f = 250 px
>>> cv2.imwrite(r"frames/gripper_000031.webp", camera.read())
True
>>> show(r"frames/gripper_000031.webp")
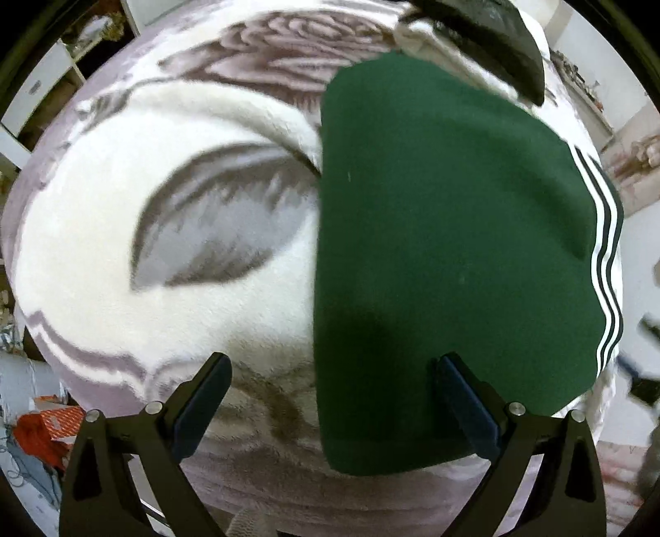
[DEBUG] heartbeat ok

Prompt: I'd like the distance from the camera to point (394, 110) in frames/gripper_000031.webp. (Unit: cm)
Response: 13.2 cm

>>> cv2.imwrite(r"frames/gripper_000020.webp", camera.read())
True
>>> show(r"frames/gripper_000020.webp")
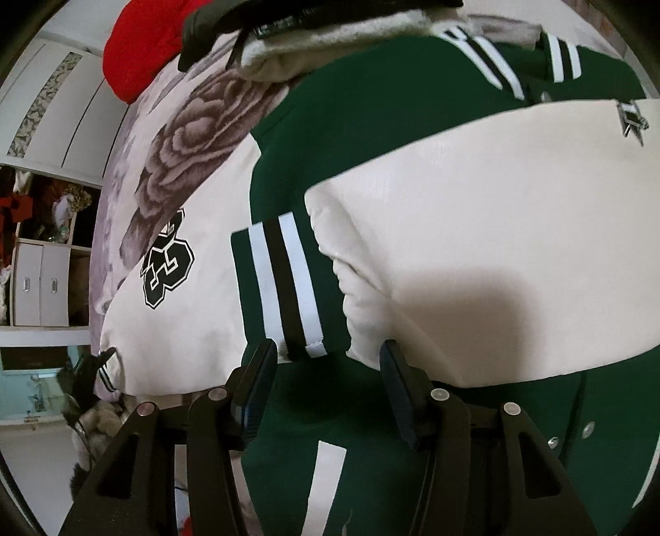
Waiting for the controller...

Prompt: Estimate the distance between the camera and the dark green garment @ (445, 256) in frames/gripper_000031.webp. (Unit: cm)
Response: 11.7 cm

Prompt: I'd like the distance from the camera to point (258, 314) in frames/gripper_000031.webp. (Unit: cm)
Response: 17.3 cm

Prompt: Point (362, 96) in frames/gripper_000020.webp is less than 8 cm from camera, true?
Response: No

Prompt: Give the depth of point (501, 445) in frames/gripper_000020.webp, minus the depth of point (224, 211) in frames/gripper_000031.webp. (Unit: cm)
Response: -13.4 cm

